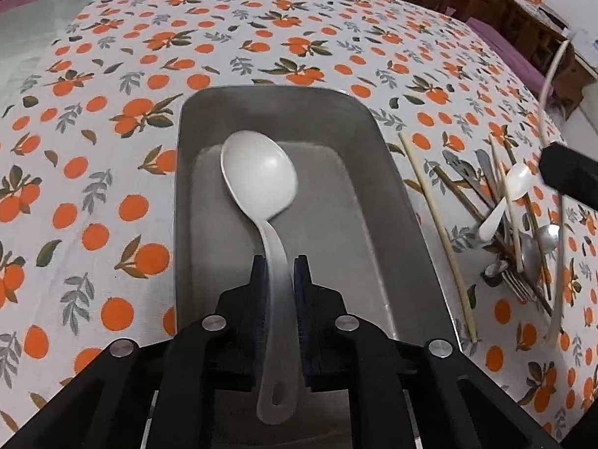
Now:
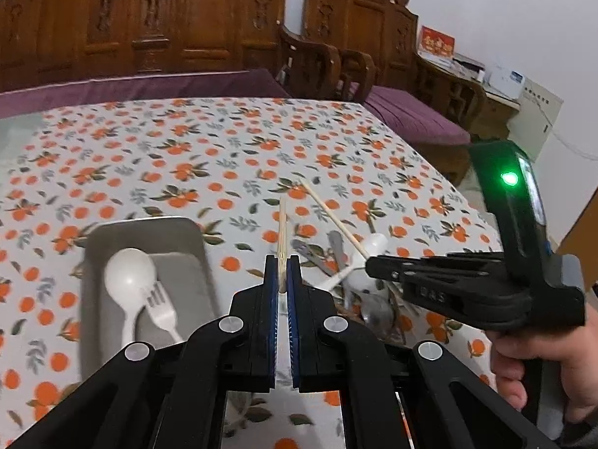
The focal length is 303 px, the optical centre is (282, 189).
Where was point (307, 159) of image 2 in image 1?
[435, 62]
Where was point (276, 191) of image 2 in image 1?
[413, 88]
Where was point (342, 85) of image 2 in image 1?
[440, 1]
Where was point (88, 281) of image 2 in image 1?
[183, 177]
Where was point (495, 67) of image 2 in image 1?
[580, 29]
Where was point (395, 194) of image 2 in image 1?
[521, 126]
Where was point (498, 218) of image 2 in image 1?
moved
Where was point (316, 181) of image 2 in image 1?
[450, 88]
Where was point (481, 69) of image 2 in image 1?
[565, 27]
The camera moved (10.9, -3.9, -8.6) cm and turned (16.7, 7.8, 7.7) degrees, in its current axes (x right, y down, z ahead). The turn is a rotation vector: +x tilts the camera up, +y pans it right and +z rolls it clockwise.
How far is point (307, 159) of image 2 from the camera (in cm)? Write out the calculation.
Match in image 1: (435, 62)
Lens distortion: too large to triangulate
Depth ≈ 54.3 cm
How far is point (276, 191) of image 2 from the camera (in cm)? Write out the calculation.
Match in image 1: (413, 88)
Lens distortion: too large to triangulate
Depth ≈ 45.3 cm
